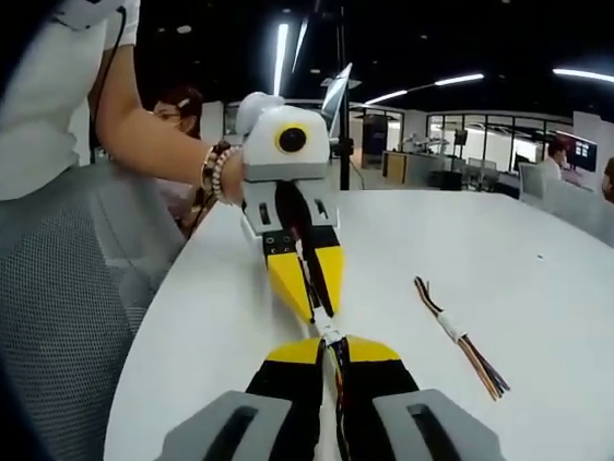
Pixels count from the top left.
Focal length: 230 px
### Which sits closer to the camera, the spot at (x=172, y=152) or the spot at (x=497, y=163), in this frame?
The spot at (x=172, y=152)

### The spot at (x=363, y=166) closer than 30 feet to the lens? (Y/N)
Y

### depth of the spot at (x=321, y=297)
0.5 feet

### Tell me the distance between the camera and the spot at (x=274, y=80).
15.8 feet

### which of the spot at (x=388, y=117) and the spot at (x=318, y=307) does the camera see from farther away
The spot at (x=388, y=117)

